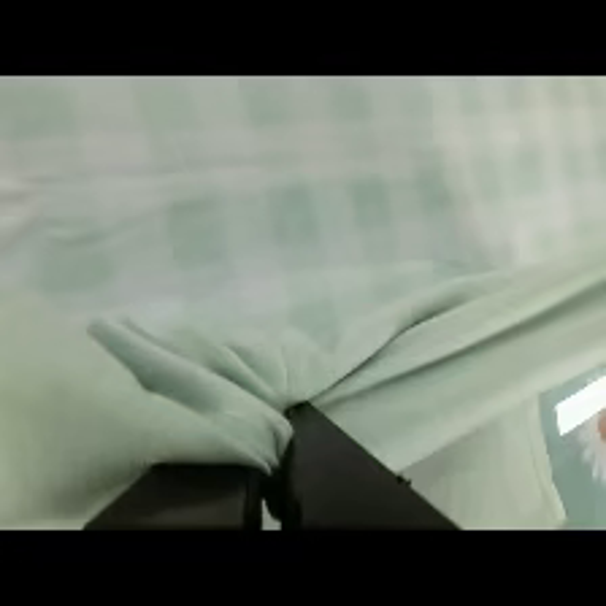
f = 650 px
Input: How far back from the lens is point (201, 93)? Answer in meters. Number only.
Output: 0.387
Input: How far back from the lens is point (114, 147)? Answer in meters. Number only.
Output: 0.354
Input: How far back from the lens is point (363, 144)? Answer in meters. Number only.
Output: 0.468
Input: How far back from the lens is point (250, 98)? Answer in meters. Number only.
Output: 0.409
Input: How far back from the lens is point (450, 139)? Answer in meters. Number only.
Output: 0.528
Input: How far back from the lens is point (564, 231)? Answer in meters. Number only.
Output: 0.625
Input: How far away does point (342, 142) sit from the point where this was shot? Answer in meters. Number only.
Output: 0.455
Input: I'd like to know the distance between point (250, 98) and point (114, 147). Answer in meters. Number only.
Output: 0.100
